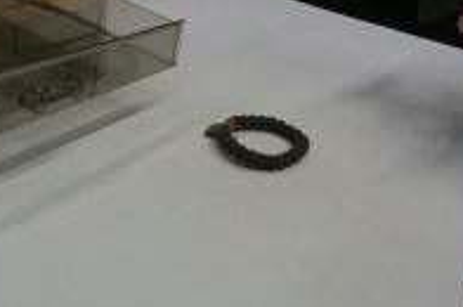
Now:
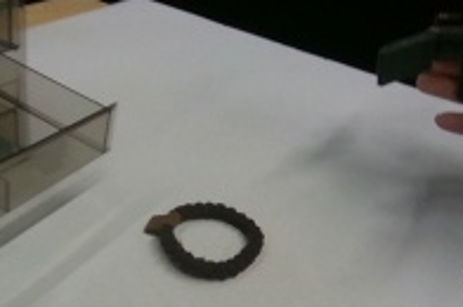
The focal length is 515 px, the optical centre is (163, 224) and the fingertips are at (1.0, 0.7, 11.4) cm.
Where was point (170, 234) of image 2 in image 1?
[227, 135]
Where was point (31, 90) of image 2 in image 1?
[111, 14]
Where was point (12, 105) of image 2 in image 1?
[94, 30]
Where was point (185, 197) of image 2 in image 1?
[240, 112]
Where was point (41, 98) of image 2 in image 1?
[119, 18]
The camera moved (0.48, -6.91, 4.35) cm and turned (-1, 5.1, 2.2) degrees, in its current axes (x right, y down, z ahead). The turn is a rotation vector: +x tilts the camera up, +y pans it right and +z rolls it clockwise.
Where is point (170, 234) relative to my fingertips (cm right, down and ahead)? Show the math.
In image 1: (227, 135)
Lens distortion: small
With the camera's turn undone = (227, 135) rotated by (1, -5.1, -2.2) degrees = (177, 125)
Shift in y = 125 - 234 = -109 px
Pixels from centre = 125 - 224 = -99 px
Depth = (focal length * move down - pixels from centre * move ahead) / shift = (515 * (-6.91) - (-99) * 4.35) / (-109) = (-3558.65 - (-430.65)) / (-109) = -3128 / (-109) = 28.7 cm
Right of the camera = (x - centre x) * depth / focal length = (170 - 163) * 28.7 / 515 = 0.4 cm
Down from the camera = (y - centre y) * depth / focal length = (234 - 224) * 28.7 / 515 = 0.6 cm
Offset = (right, down, depth) - fingertips = (0.4, 0.6, 28.7) - (1.0, 0.7, 11.4) = (-0.6, -0.1, 17.3) cm
Is that point where the fingertips would close? no
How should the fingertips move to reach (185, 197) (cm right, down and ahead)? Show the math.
In image 1: (240, 112)
Lens distortion: small
With the camera's turn undone = (240, 112) rotated by (1, -5.1, -2.2) degrees = (189, 102)
Shift in y = 102 - 197 = -95 px
Pixels from centre = 102 - 224 = -122 px
Depth = (focal length * move down - pixels from centre * move ahead) / shift = (515 * (-6.91) - (-122) * 4.35) / (-95) = (-3558.65 - (-530.7)) / (-95) = -3027.95 / (-95) = 31.9 cm
Right of the camera = (x - centre x) * depth / focal length = (185 - 163) * 31.9 / 515 = 1.4 cm
Down from the camera = (y - centre y) * depth / focal length = (197 - 224) * 31.9 / 515 = -1.7 cm
Offset = (right, down, depth) - fingertips = (1.4, -1.7, 31.9) - (1.0, 0.7, 11.4) = (0.4, -2.4, 20.5) cm
Is that point where the fingertips would close? no
